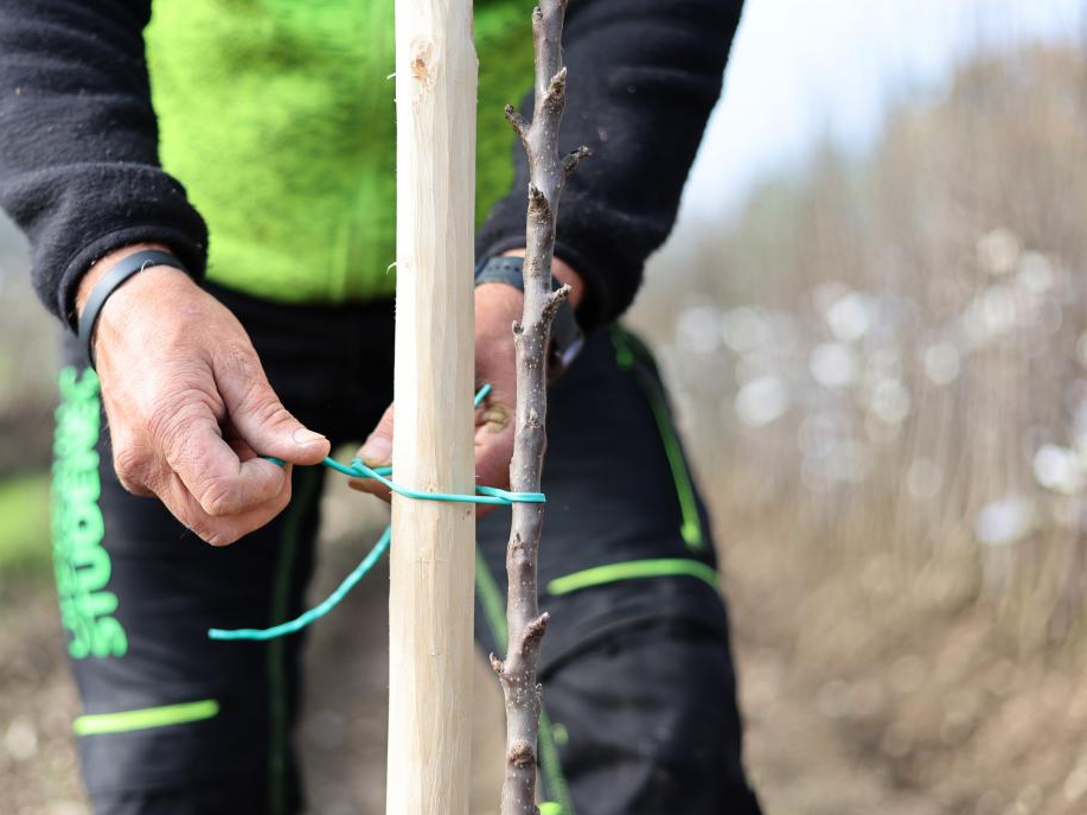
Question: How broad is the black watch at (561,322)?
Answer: approx. 32 millimeters

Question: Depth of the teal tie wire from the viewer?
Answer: approx. 1016 millimeters

